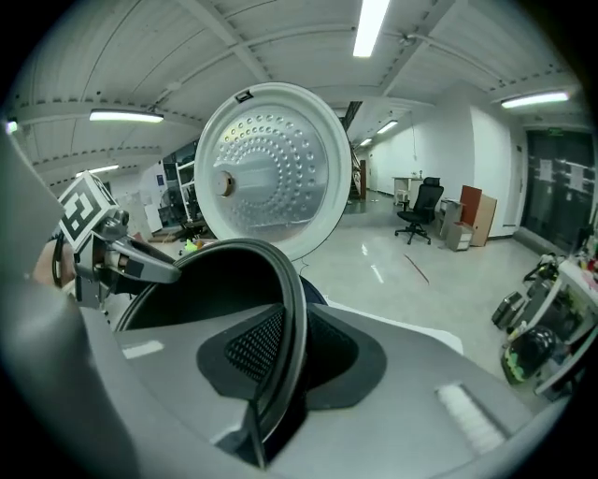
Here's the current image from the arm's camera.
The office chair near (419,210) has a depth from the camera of 204.0cm.
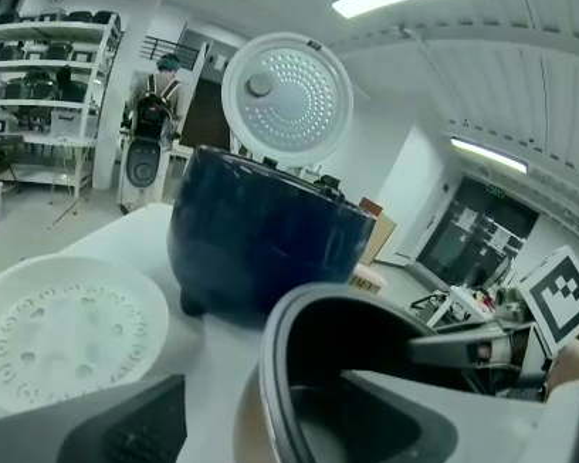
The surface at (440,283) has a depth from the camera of 387.9cm.
